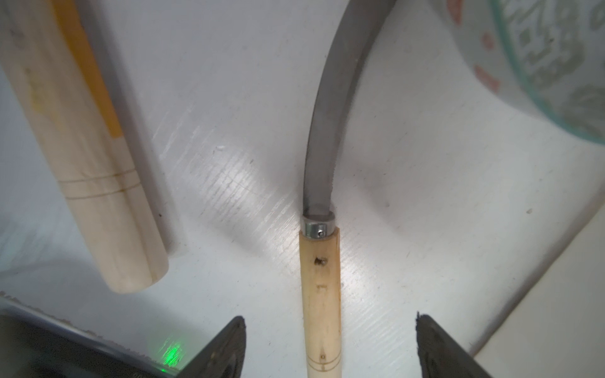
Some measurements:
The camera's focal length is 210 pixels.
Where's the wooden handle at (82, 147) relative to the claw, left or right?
I'd say left.
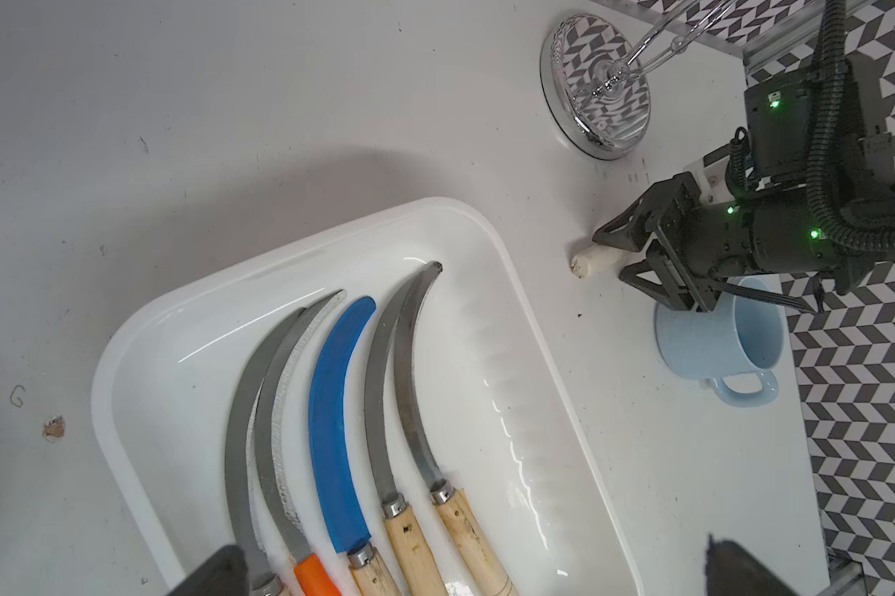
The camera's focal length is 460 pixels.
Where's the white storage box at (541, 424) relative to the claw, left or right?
I'd say right.
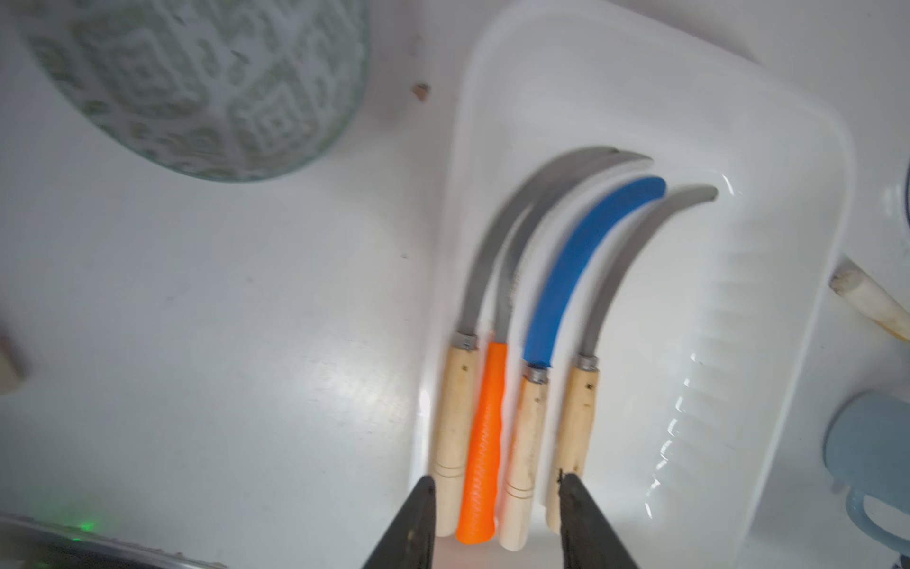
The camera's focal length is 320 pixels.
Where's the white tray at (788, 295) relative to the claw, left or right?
I'd say right.
